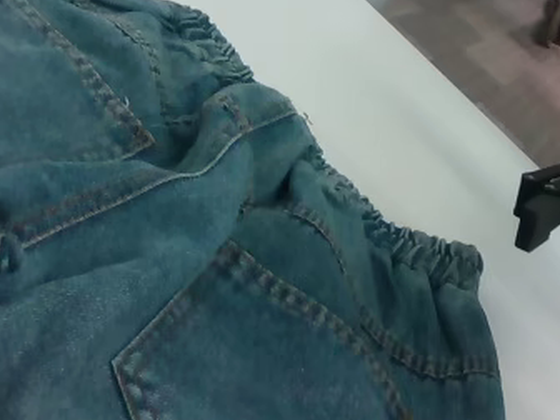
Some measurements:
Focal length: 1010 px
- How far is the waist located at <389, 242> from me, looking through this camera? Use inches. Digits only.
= 19.9
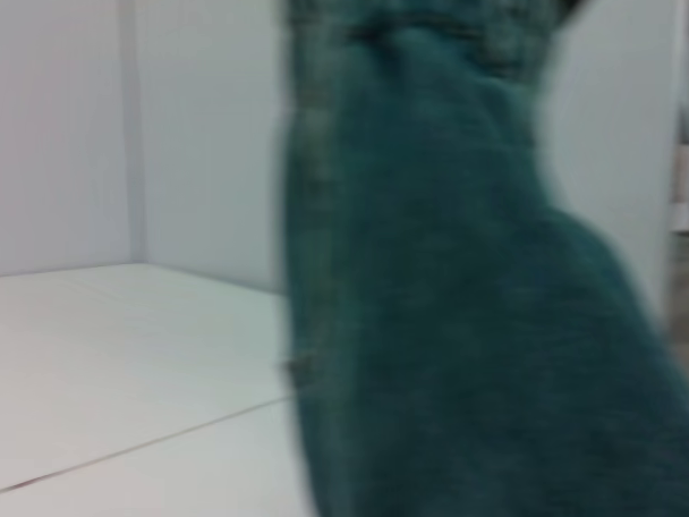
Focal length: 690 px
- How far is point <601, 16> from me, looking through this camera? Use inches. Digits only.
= 24.2
